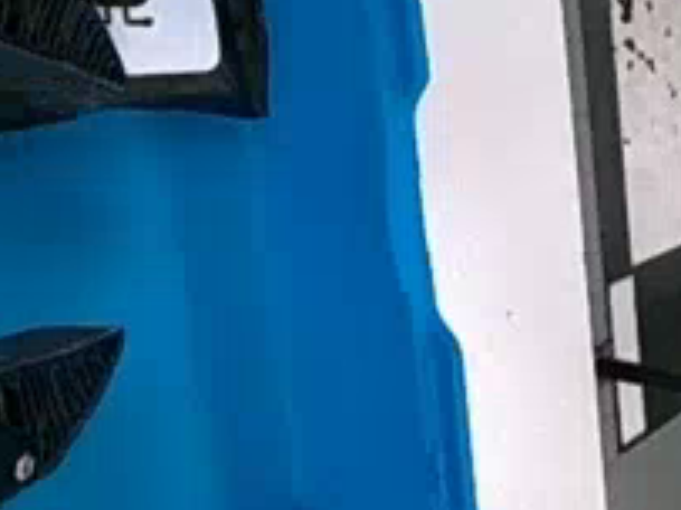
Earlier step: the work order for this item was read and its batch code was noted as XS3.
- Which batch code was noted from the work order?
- XS3
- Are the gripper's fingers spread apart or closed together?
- Spread apart
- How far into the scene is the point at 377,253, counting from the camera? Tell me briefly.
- 24.7 centimeters or so.
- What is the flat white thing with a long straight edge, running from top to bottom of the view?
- It looks like the top of a white table.
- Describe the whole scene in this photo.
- A large blue sheet-like item with an uneven right edge covers most of the left and middle of the view, lying on a white tabletop. Dark ribbed gripper fingers reach in from the left, near a white patch with black markings at the top. Past the table's edge on the right are grey, dark and pale areas in the background.
